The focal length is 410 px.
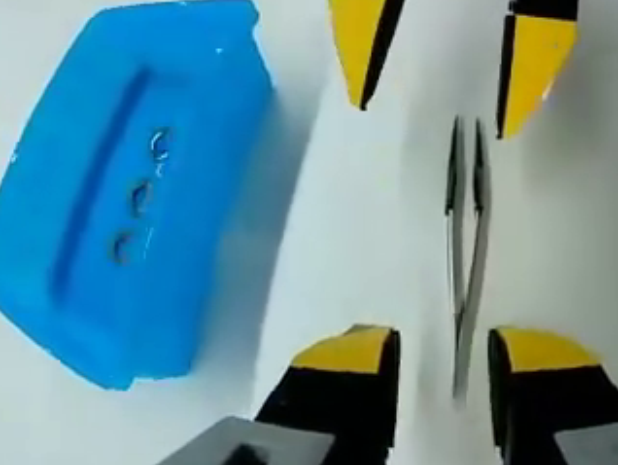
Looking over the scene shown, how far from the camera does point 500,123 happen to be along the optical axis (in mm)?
131

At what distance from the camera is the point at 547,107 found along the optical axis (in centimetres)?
16.6

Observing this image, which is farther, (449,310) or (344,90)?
(344,90)

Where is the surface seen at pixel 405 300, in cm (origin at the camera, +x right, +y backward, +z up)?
(3.6, -15.8, -2.7)

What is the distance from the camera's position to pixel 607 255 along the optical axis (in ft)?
0.452

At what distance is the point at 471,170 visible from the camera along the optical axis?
0.549 ft

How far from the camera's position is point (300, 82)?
207mm

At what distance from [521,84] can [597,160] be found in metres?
0.071

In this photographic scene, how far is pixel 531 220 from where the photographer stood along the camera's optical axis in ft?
0.500

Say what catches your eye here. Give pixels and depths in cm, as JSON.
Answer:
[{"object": "tweezers", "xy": [461, 306], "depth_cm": 15.1}]

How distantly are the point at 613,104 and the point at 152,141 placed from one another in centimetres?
24.9

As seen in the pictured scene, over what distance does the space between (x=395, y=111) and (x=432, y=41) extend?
5.1 centimetres

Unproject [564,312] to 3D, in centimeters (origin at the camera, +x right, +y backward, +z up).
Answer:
(9.6, -13.7, -3.6)

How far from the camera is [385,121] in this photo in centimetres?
18.7

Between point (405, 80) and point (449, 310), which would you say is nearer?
point (449, 310)

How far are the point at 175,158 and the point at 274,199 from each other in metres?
0.056

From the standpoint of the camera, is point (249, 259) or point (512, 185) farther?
point (249, 259)

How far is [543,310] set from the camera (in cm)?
14.0
